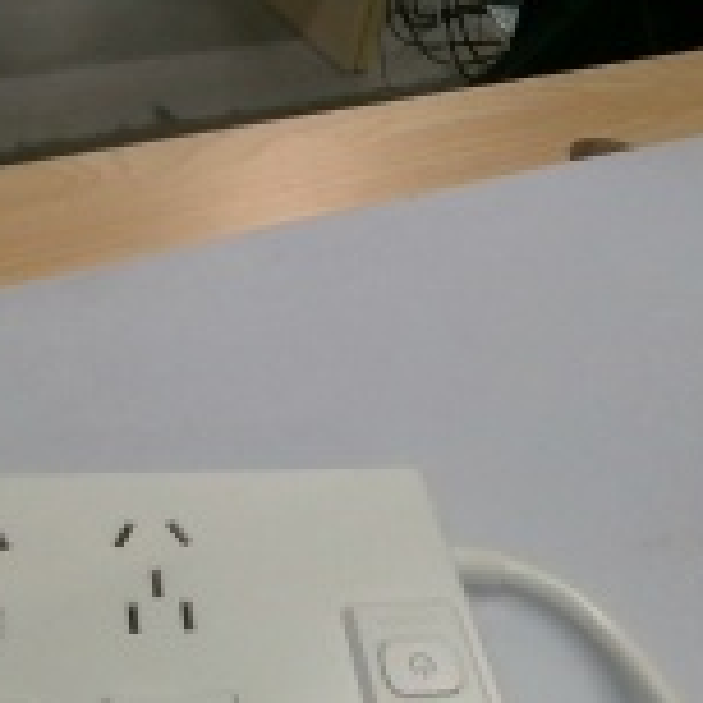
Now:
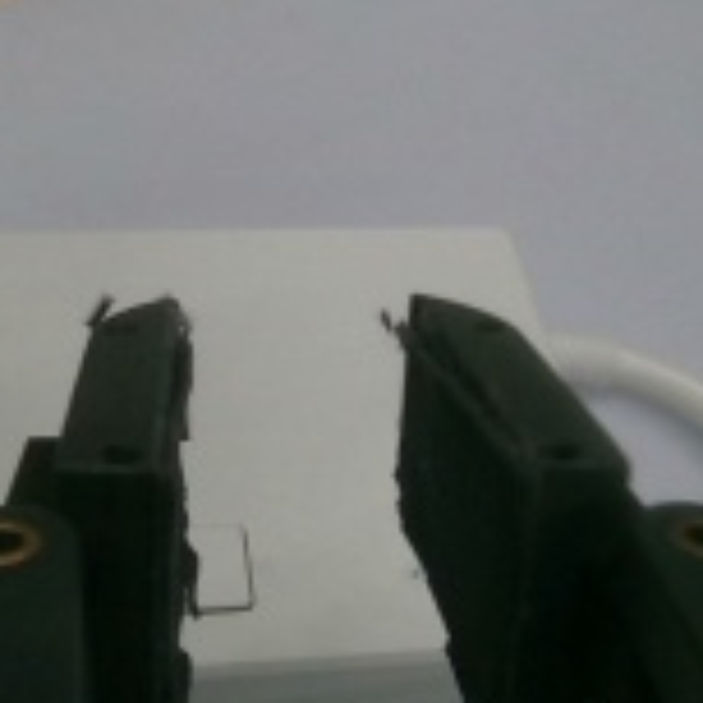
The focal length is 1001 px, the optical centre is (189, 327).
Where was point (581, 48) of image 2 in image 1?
[475, 318]
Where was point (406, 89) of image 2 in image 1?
[343, 352]
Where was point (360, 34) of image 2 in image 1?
[307, 308]
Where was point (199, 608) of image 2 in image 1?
out of view
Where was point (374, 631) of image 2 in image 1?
out of view
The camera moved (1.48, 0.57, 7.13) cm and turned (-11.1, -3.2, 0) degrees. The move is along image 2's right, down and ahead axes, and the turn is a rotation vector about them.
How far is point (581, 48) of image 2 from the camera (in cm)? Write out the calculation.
Match in image 1: (475, 318)
Lens distortion: small
Corrected for the turn = (475, 318) rotated by (11.1, 3.2, 0) degrees = (543, 119)
Parallax in y = 119 - 48 = 71 px
Pixels from centre = 119 - 327 = -208 px
Depth = (focal length * move down - pixels from centre * move ahead) / parallax = (1001 * 0.57 - (-208) * 7.13) / 71 = (570.57 - (-1483.04)) / 71 = 2053.61 / 71 = 28.9 cm
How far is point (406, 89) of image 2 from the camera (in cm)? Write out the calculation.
Match in image 1: (343, 352)
Lens distortion: small
Corrected for the turn = (343, 352) rotated by (11.1, 3.2, 0) degrees = (404, 156)
Parallax in y = 156 - 89 = 67 px
Pixels from centre = 156 - 327 = -171 px
Depth = (focal length * move down - pixels from centre * move ahead) / parallax = (1001 * 0.57 - (-171) * 7.13) / 67 = (570.57 - (-1219.23)) / 67 = 1789.8 / 67 = 26.7 cm
